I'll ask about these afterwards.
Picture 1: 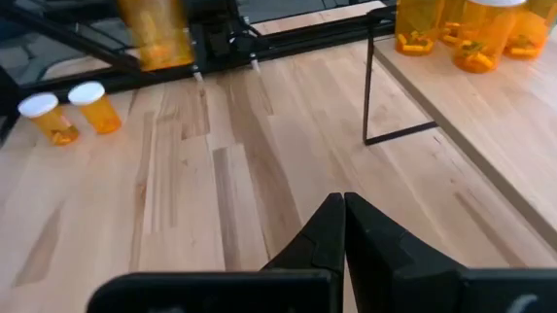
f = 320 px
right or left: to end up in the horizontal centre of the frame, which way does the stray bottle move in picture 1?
right
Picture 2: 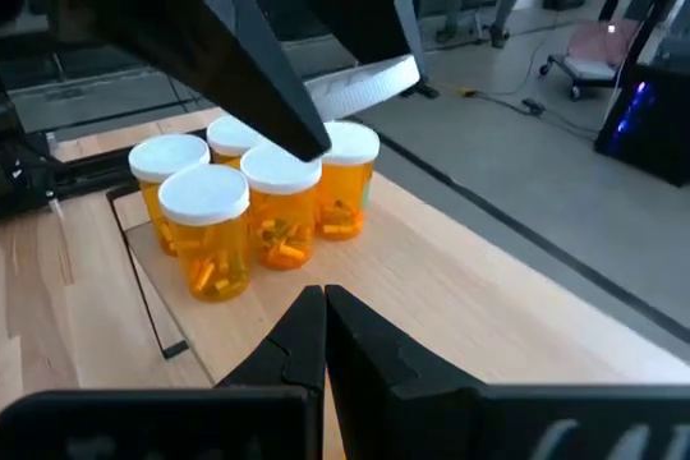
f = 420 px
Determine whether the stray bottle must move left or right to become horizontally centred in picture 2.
right
